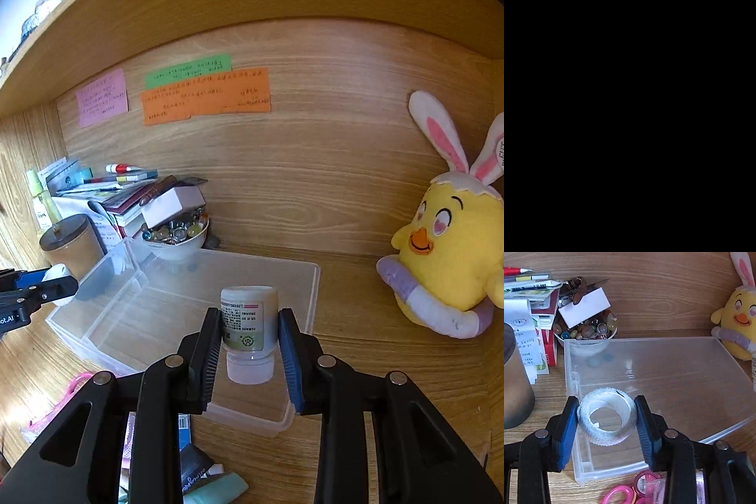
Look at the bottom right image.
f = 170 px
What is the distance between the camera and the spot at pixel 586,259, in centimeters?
23.4cm

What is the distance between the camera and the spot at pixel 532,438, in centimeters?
6.9cm

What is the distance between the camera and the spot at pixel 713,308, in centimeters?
40.1cm

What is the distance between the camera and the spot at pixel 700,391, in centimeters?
29.2cm

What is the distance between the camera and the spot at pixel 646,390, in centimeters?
27.2cm

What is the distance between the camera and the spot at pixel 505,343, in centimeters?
12.9cm

